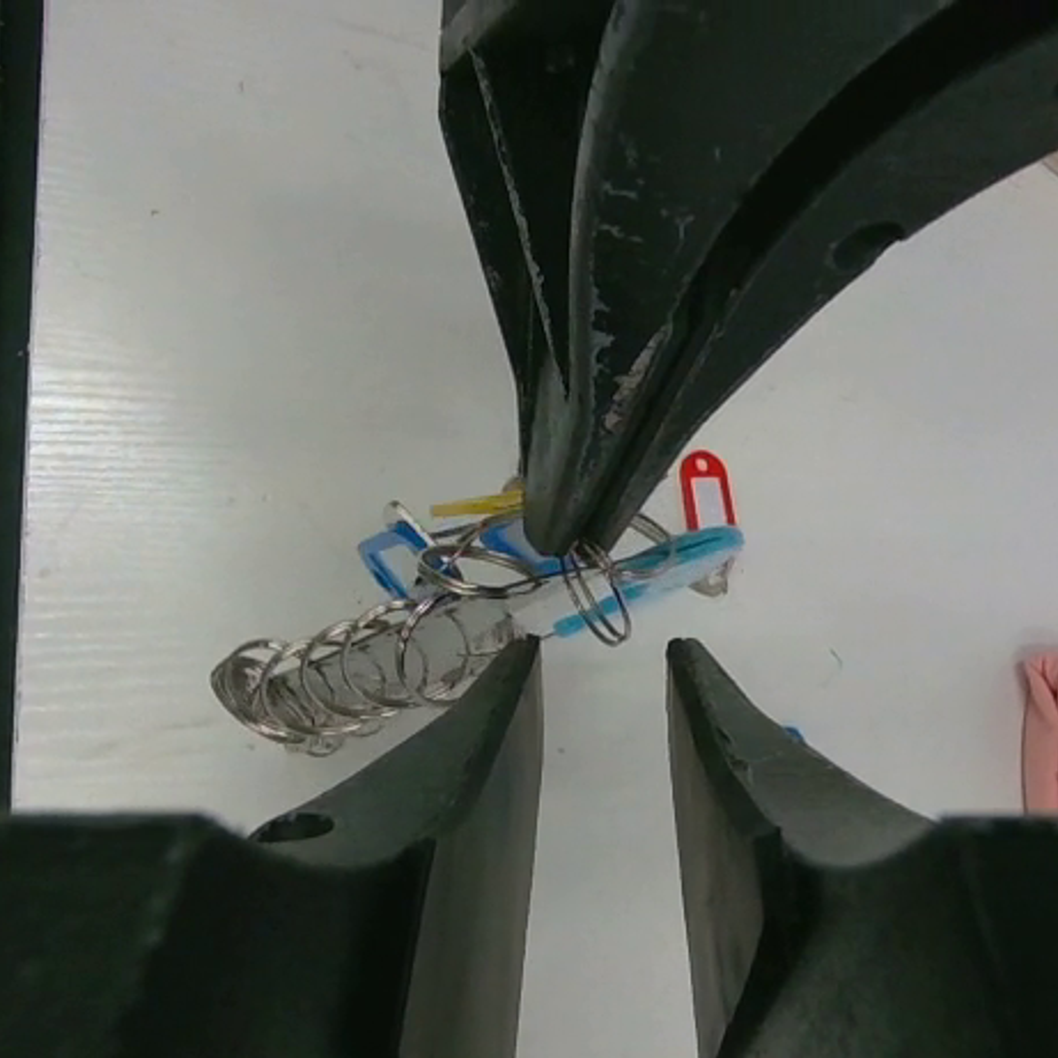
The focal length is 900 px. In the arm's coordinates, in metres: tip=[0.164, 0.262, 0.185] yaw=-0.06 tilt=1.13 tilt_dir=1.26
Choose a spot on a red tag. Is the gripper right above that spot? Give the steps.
Red tag: at (701, 471)
Going straight down, the gripper lands at: (372, 685)
Error right in the image ≈ 0.131 m
Error up in the image ≈ 0.089 m
Image right, in the arm's axes = (cos(yaw), sin(yaw)) = (cos(-0.06), sin(-0.06)) = (0.998, -0.060)
Image up, in the arm's axes = (-sin(yaw), cos(yaw)) = (0.060, 0.998)
Move = error right · image right + error up · image up = 0.131 · (0.998, -0.060) + 0.089 · (0.060, 0.998) = (0.136, 0.081) m
Target = tip + move = (0.164, 0.262) + (0.136, 0.081) = (0.300, 0.343) m
Distance to move = √(0.136² + 0.081²) = 0.158 m
Lined up (within 0.02 m)? 0.158 ≥ 0.02, so no
